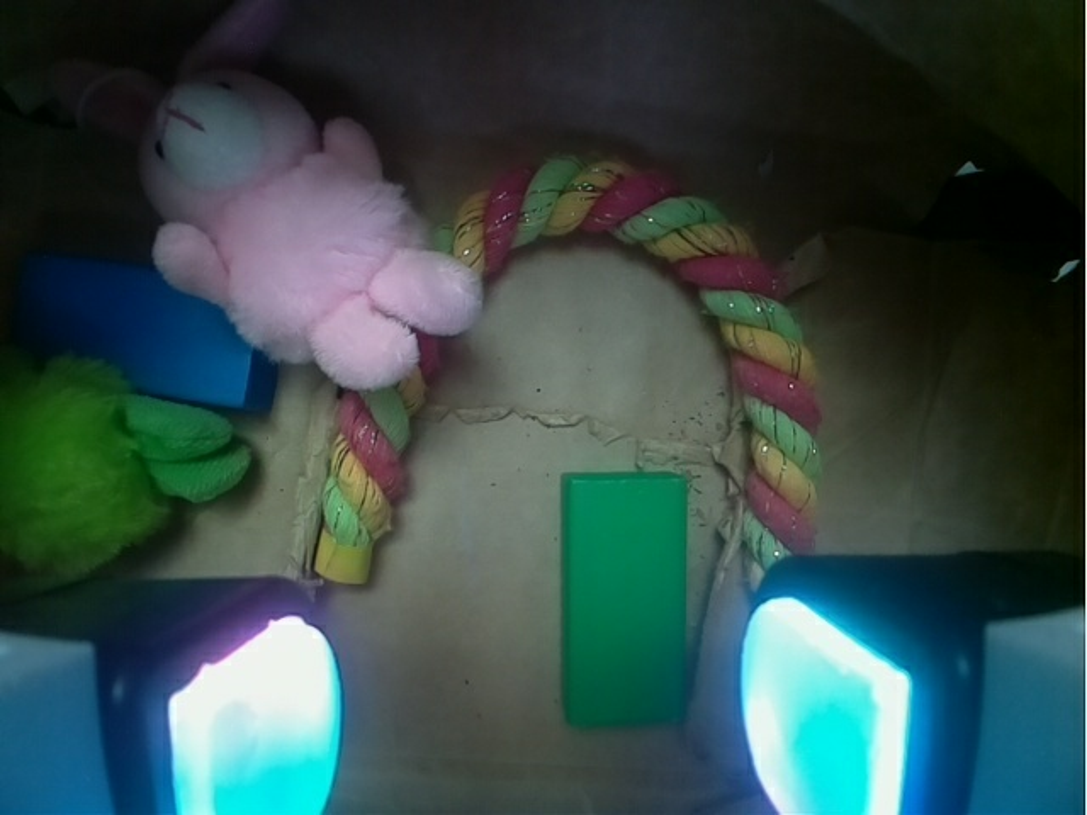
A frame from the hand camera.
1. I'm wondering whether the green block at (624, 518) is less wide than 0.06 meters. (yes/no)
Yes.
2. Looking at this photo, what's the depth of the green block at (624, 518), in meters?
Approximately 0.141 meters.
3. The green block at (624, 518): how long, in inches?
Approximately 2.5 inches.
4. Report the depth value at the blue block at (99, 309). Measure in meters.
Approximately 0.130 meters.
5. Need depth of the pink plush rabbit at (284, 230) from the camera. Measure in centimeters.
Approximately 10.7 centimeters.
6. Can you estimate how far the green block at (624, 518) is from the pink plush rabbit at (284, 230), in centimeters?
Approximately 10.0 centimeters.
